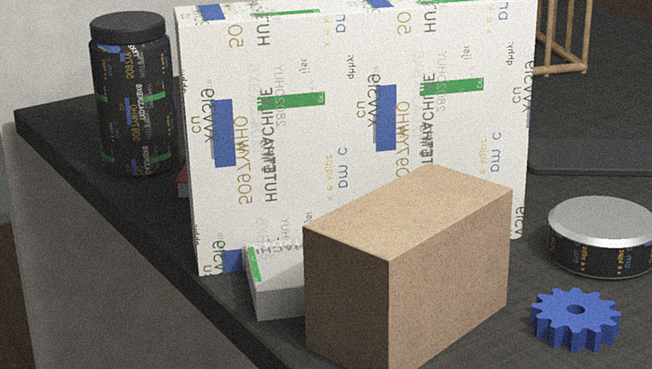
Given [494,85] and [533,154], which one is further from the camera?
[533,154]

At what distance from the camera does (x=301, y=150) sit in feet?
2.491

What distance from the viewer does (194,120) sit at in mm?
733

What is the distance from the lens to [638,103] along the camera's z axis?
3.659ft

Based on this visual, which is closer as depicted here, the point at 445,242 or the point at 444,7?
the point at 445,242

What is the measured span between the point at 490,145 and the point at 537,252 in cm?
9.6

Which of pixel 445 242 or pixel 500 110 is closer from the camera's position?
pixel 445 242

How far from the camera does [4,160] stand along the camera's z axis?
1.194 metres

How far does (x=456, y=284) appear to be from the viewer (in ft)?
2.215

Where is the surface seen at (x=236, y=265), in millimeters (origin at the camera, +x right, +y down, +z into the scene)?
(-70, 63, 788)

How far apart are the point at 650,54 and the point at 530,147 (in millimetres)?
378

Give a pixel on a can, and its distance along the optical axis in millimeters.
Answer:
(600, 237), 755 millimeters

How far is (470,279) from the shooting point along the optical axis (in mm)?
688

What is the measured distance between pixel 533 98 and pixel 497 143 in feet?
1.197

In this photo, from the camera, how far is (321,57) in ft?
2.404

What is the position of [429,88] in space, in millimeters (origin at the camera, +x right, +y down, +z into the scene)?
(78, -72, 760)

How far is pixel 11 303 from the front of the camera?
2426 millimetres

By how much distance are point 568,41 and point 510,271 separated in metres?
0.545
